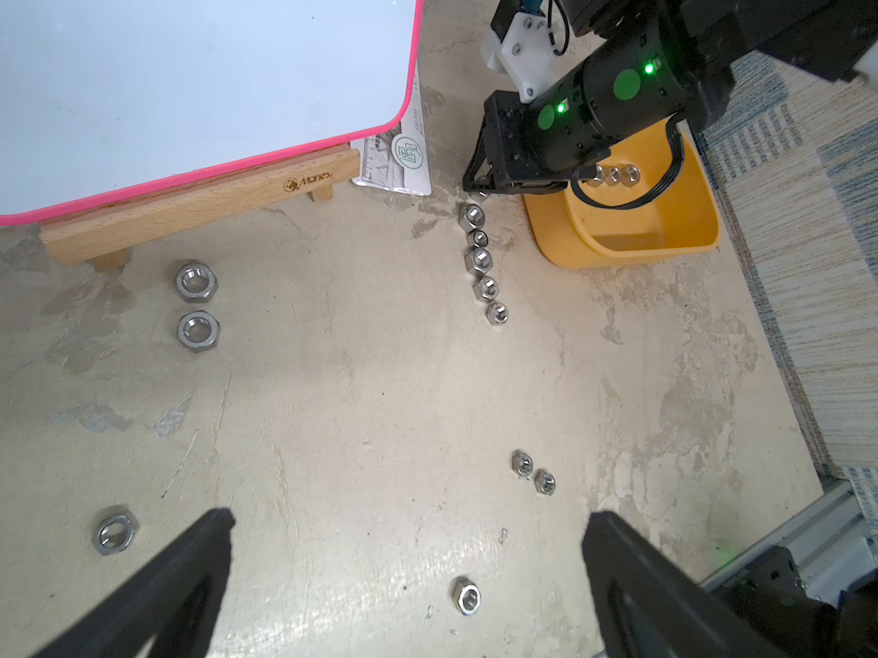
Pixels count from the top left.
Input: Would swinging the camera right bring the wooden stand near 96,236 closer to the middle of the image?
Output: no
Input: If you cut the photo in half but wanted to keep the part of the whiteboard near 74,106, which half would you keep, left or right?
Output: left
